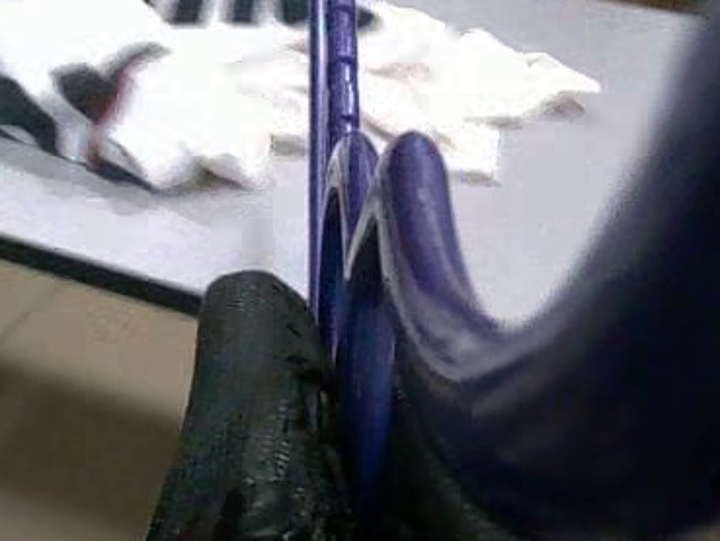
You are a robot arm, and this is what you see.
(1) what depth is the spot at (57,153) at
Measure in centimetres. Number only.
Solution: 38.7
(2) Need depth of the spot at (539,153) from the camera. Measure in centimetres. Number only.
Solution: 47.0
(3) what is distance between the spot at (155,245) and the spot at (397,170)
Measure in centimetres. Number only.
Solution: 28.4
(4) What's the length of the vector from the spot at (340,495) to the spot at (57,153)? Measure in centimetres. Number only.
Solution: 36.4
(5) which of the spot at (397,170) and the spot at (155,245) does the camera see from farther away
Solution: spot at (155,245)
(6) Need depth of the spot at (514,424) from the camera. Measure in centimetres. Number only.
Solution: 6.2
